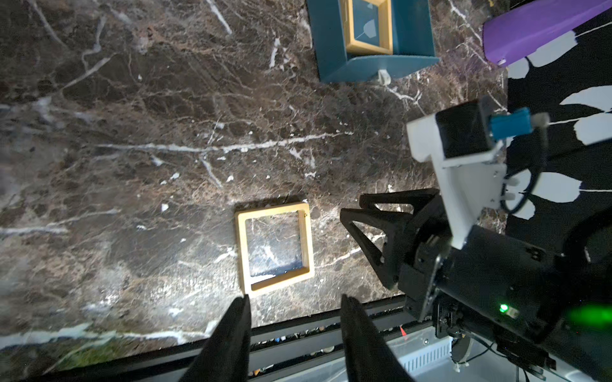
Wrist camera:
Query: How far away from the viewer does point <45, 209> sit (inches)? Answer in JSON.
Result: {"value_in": 6.9}
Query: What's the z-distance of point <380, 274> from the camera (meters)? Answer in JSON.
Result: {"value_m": 0.180}
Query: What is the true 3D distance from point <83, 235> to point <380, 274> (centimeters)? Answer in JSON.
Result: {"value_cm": 25.7}
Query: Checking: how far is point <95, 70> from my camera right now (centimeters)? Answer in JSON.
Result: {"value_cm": 19.1}
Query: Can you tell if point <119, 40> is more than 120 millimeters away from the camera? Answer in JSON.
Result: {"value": true}
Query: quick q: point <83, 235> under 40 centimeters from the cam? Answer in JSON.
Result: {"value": true}
